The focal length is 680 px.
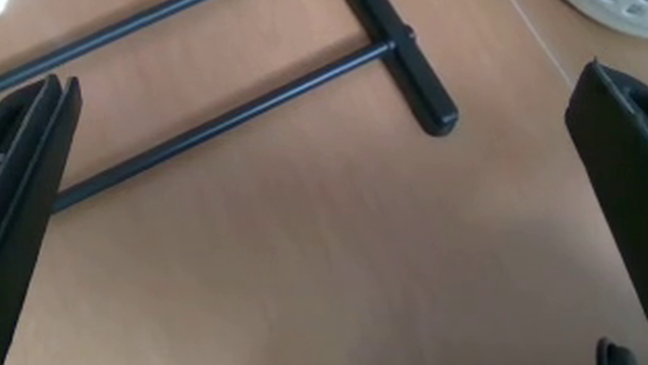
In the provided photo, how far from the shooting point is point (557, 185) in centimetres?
81.6

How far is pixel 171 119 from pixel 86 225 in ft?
0.51

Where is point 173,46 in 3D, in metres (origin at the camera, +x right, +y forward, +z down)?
(-0.187, 0.819, -0.168)

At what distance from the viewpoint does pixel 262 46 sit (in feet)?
2.72

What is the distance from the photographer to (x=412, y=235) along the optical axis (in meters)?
0.79

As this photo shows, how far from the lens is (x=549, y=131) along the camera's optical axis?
0.83 meters

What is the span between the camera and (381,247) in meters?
0.78

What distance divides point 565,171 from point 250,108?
0.38 meters

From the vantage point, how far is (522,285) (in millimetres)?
785

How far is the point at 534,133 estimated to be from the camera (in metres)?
0.83

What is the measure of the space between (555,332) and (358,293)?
0.22 metres

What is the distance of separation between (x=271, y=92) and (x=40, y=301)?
35.0 centimetres

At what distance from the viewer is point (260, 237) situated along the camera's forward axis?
77.5cm

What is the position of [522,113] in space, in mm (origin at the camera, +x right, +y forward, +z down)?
(236, 833, -85)

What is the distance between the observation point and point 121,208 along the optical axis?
76.9 cm

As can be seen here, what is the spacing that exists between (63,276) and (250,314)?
0.693 feet

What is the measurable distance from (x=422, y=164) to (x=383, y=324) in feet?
0.62

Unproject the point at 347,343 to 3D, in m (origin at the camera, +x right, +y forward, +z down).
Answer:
(0.023, 0.755, 0.171)
